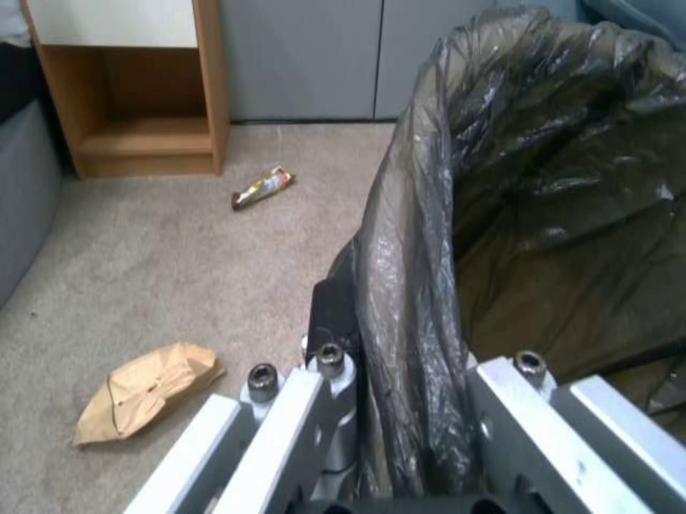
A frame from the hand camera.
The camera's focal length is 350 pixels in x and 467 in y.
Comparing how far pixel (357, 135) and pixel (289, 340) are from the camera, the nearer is pixel (289, 340).
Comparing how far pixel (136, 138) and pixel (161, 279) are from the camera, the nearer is pixel (161, 279).
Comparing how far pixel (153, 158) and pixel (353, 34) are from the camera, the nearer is pixel (153, 158).
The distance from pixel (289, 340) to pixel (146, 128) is 739 mm.
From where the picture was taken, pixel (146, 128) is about 1033 mm away.
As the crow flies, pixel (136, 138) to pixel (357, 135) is 690 mm.
